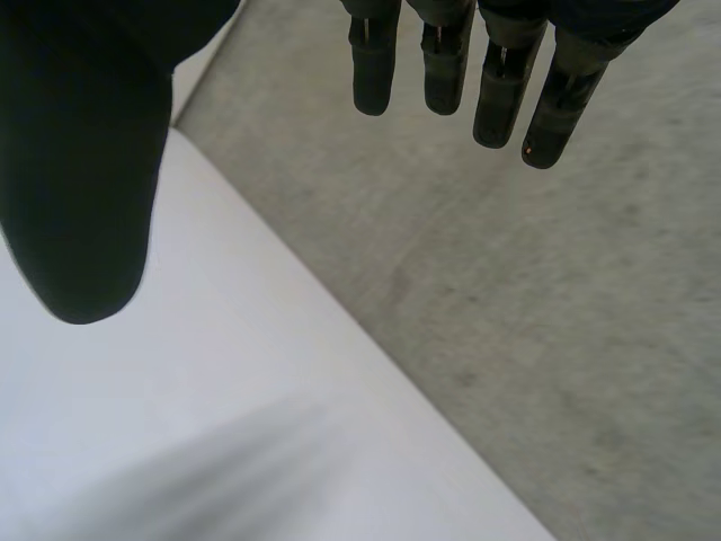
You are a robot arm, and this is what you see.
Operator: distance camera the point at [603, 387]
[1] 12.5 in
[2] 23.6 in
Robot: [2]
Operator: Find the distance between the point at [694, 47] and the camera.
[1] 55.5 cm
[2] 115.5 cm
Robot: [1]
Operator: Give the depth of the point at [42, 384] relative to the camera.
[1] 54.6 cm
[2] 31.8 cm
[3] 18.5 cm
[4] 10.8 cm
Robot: [2]
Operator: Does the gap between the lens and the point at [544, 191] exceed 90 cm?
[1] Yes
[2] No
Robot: [2]
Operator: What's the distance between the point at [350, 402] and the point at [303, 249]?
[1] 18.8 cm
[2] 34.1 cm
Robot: [2]
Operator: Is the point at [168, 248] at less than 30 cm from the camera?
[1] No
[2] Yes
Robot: [1]
